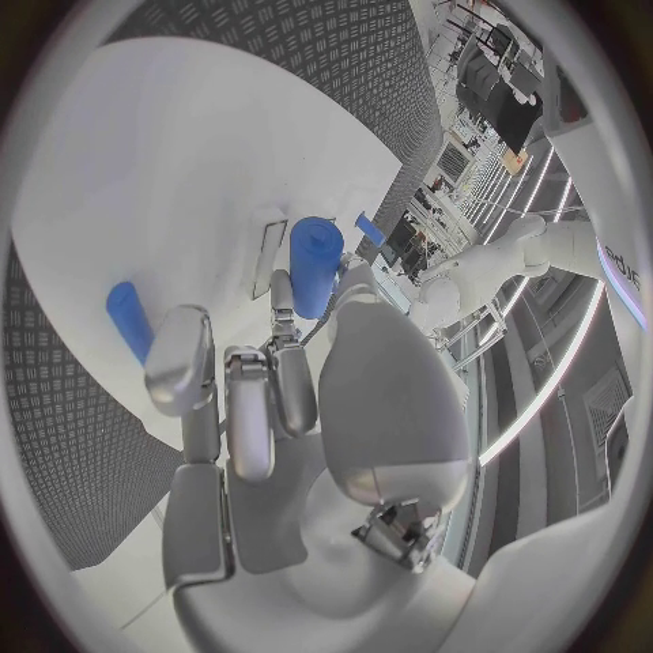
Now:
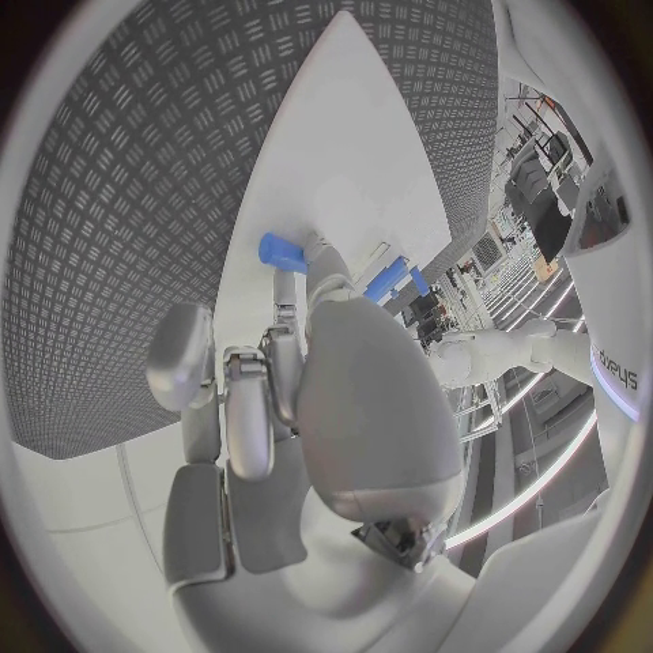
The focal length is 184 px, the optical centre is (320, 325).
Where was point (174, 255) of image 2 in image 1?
[61, 399]
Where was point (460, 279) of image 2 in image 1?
[433, 198]
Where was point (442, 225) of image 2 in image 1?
[378, 151]
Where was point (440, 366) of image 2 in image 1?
[424, 312]
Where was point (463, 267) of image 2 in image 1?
[432, 185]
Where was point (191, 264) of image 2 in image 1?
[78, 394]
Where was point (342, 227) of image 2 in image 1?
[191, 253]
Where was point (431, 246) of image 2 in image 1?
[375, 183]
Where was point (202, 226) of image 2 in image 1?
[59, 369]
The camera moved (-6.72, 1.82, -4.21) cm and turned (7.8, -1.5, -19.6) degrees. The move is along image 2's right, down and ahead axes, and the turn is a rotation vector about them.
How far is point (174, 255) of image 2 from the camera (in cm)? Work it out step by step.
Same point in image 1: (61, 399)
Lens distortion: too large to triangulate
Depth by eye ≈ 7.9 cm
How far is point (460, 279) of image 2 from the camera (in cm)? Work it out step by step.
Same point in image 1: (433, 198)
Lens distortion: too large to triangulate
Depth by eye ≈ 226.0 cm
